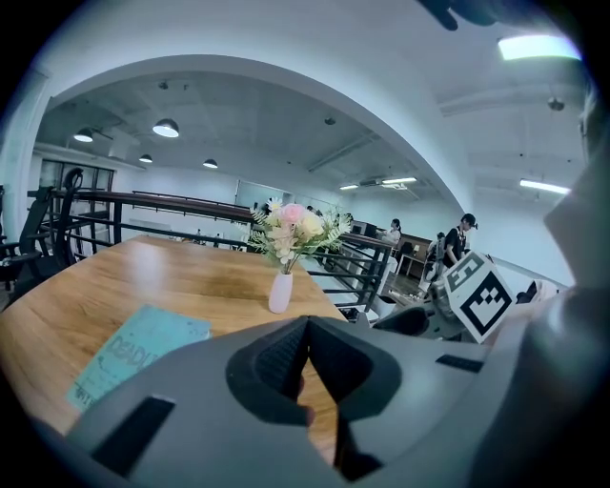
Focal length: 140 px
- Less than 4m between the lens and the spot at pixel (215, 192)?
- no
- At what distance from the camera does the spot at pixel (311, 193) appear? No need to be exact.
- 5.4m
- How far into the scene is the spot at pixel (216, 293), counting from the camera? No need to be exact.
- 0.4m
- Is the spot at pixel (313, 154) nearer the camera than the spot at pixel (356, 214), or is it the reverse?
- the spot at pixel (313, 154)
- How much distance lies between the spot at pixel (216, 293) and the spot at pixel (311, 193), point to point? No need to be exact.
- 5.5m
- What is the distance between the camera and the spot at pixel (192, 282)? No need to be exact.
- 0.4m
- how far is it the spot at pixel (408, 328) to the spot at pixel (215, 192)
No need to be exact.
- 6.1m
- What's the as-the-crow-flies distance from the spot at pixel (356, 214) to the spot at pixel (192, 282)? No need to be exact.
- 5.7m
